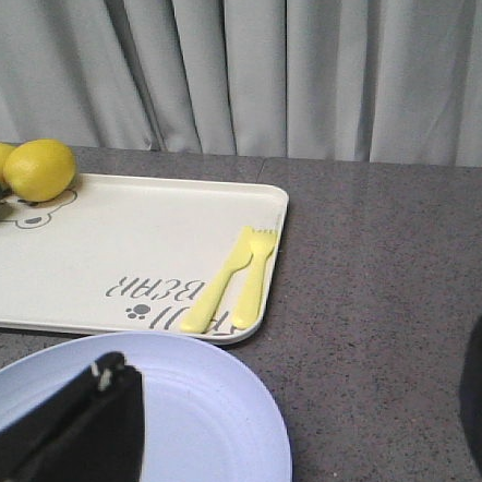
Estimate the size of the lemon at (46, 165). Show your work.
Actual size ≈ 7.4 cm
Edge pixels: (9, 185), (72, 153)
Apparent size = sqrt((72 - 9)^2 + (185 - 153)^2) = 71 px
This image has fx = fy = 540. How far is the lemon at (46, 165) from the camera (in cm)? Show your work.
Depth = focal length * actual size / apparent size = 540 * 7.4 / 71 = 56.3 cm
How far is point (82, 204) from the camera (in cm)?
60.6
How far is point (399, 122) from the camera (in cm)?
68.8
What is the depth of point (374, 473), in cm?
33.5
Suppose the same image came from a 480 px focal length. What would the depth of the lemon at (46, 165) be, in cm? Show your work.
Depth = focal length * actual size / apparent size = 480 * 7.4 / 71 = 50.0 cm
